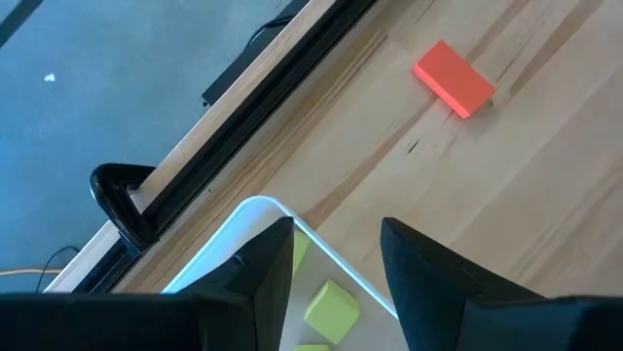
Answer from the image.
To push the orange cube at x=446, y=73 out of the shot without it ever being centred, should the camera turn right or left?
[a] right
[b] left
[b]
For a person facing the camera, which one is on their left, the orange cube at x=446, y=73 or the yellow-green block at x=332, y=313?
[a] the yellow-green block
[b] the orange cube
[b]
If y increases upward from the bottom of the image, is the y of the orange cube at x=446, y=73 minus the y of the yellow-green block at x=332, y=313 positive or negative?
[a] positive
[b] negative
[a]
